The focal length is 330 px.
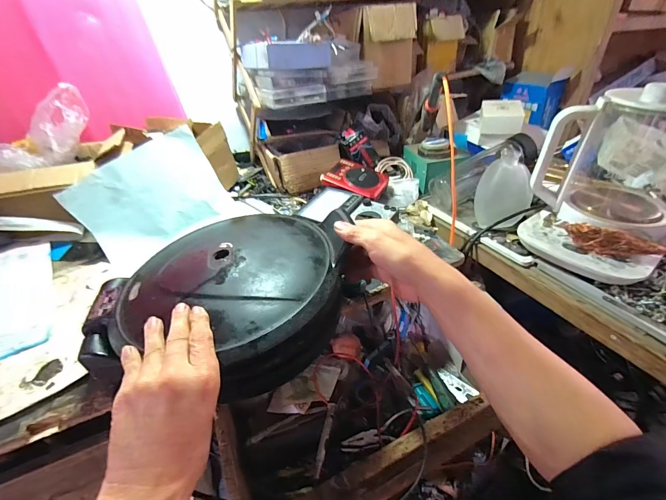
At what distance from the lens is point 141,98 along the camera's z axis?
0.82 meters

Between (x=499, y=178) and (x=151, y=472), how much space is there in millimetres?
583

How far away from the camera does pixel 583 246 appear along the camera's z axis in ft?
1.55

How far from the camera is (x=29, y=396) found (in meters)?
0.41

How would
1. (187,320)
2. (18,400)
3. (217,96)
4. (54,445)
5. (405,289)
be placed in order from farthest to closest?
(217,96) → (54,445) → (18,400) → (405,289) → (187,320)

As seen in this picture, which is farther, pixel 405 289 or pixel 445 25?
pixel 445 25

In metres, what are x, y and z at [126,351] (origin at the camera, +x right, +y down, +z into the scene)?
(-0.202, 0.099, 0.323)

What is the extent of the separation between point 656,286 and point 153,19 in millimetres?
1059

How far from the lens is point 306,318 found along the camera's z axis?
0.34 metres

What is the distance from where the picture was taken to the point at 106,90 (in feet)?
2.52

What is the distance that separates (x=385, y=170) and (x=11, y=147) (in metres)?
0.75

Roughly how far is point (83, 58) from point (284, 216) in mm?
633

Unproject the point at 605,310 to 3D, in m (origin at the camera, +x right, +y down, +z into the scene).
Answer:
(0.348, 0.077, 0.422)

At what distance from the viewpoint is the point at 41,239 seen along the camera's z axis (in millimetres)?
669

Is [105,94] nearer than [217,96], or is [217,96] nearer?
[105,94]

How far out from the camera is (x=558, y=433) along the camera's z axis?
28.2 centimetres

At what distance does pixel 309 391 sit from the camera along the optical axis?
0.52m

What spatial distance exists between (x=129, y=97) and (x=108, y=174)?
333 millimetres

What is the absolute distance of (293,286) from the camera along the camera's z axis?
36.6cm

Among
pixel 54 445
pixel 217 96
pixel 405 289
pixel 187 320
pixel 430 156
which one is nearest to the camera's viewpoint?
pixel 187 320

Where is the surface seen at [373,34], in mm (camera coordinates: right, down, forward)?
(84, -444, 681)

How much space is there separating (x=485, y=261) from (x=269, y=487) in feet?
1.57

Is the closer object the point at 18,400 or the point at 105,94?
the point at 18,400
